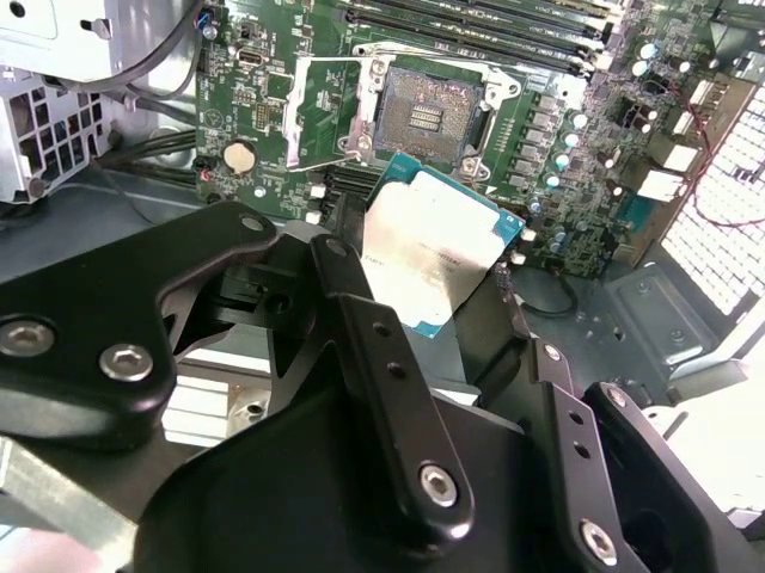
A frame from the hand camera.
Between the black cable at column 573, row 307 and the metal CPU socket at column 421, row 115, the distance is 16 centimetres.
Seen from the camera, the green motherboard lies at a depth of 29 centimetres.
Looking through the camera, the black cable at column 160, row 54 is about 23 centimetres away.
